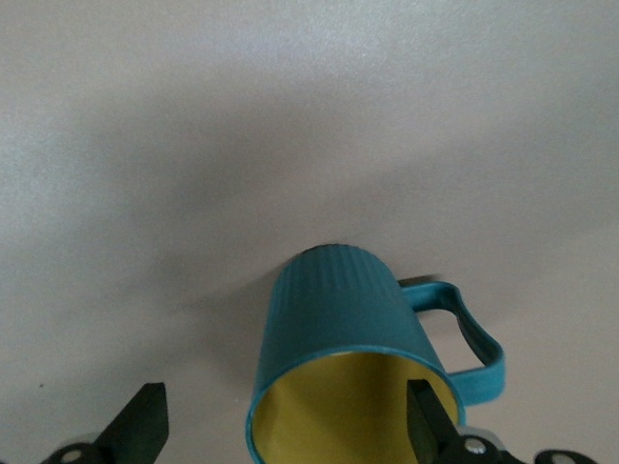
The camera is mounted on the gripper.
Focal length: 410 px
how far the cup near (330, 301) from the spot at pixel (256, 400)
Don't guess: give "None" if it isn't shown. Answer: Approx. 48 mm
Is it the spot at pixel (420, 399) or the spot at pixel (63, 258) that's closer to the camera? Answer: The spot at pixel (420, 399)
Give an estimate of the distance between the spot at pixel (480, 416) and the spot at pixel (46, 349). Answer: Approx. 287 mm
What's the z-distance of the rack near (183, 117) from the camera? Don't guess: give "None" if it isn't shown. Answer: None
